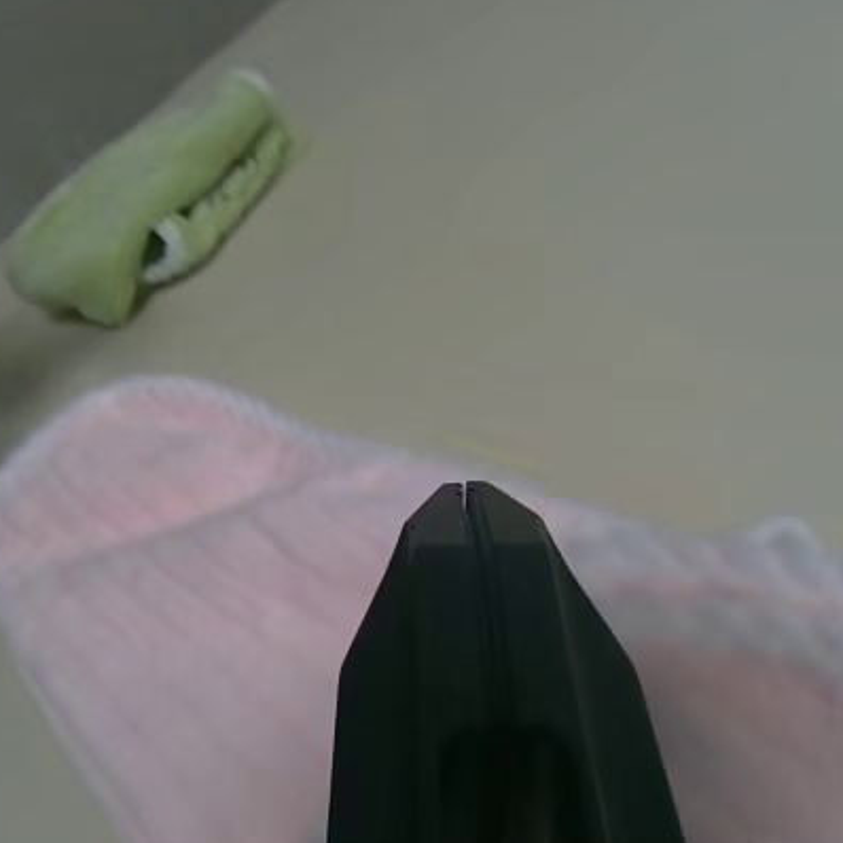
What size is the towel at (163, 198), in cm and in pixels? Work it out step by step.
Real span ≈ 15.0 cm
Endpoints: (29, 300), (276, 114)
Span in pixels = √((276 - 29)² + (300 - 114)²) = 309 px
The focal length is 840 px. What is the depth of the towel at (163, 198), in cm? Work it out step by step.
Distance from the camera = focal length · real span / span in pixels = 840 · 15.0 / 309 = 40.8 cm
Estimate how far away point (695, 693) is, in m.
0.154
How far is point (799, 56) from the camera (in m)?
0.276
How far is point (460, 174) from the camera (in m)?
0.334
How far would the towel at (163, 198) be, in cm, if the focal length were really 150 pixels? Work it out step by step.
Distance from the camera = focal length · real span / span in pixels = 150 · 15.0 / 309 = 7.3 cm
